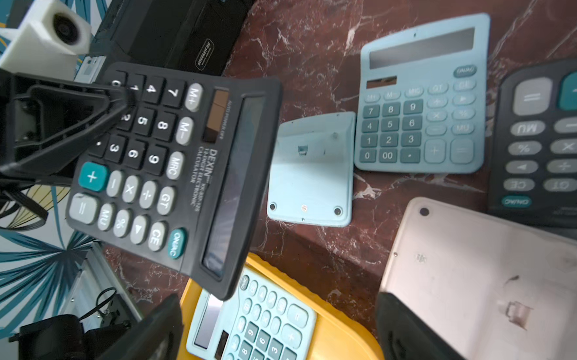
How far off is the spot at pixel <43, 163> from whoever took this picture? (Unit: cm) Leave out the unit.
13.9
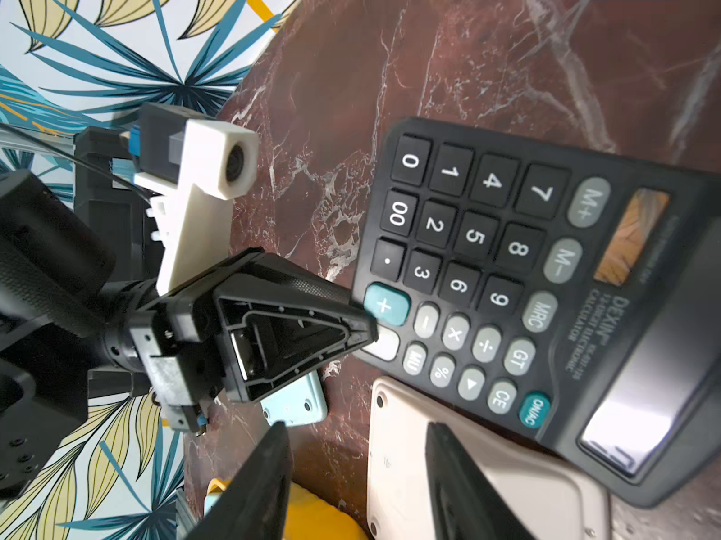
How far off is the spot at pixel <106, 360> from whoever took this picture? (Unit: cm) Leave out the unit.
18.3
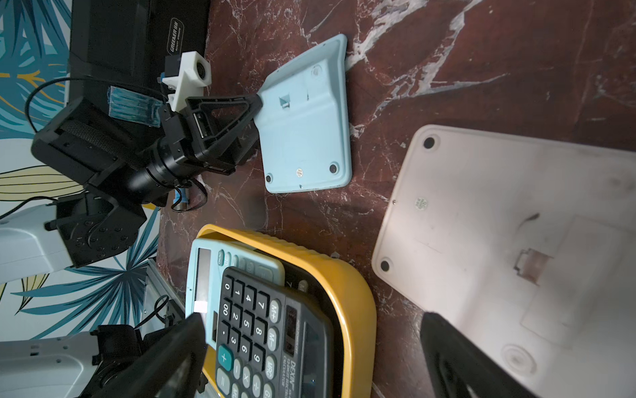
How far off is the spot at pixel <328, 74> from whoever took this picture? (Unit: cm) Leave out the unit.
20.9
